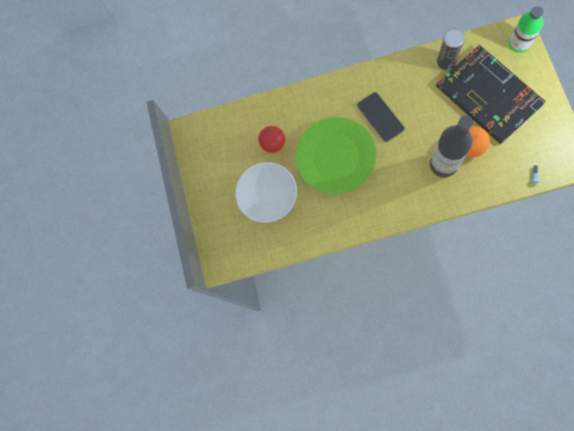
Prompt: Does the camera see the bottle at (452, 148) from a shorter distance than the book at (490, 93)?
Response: yes

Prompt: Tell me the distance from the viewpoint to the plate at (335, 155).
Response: 5.1 feet

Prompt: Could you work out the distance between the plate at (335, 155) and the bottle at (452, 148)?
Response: 1.1 feet

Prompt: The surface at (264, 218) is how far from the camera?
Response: 5.0 feet

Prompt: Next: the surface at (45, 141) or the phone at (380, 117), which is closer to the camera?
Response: the phone at (380, 117)

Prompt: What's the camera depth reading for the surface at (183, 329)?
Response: 8.0 feet

